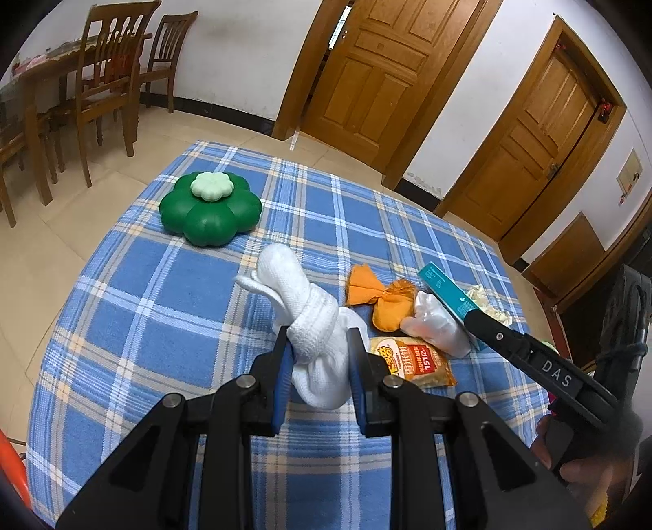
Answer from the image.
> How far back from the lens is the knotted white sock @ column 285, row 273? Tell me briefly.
It's roughly 4.6 in from the lens.
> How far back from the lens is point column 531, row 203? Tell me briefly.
It's roughly 64.1 in from the lens.
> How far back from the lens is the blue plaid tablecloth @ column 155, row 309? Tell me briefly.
It's roughly 5.8 in from the lens.
